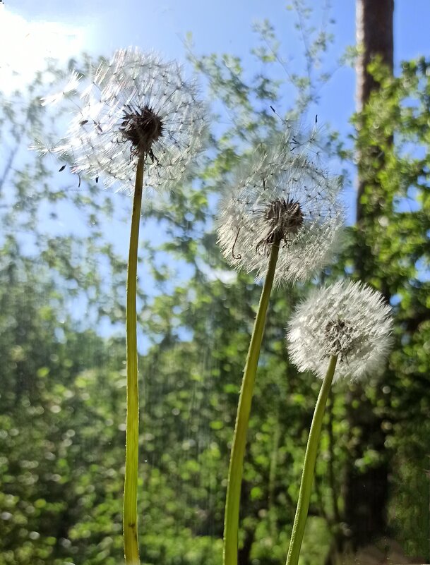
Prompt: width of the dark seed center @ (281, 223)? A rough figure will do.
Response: 1cm

